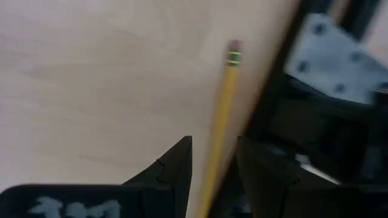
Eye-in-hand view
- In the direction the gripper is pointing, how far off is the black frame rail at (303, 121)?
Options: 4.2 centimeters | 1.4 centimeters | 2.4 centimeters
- 4.2 centimeters
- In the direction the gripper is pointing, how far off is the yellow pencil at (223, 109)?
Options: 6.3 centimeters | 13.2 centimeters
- 6.3 centimeters
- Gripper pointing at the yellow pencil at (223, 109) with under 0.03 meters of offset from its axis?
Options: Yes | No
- Yes
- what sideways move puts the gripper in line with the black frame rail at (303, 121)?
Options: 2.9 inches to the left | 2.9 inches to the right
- 2.9 inches to the right
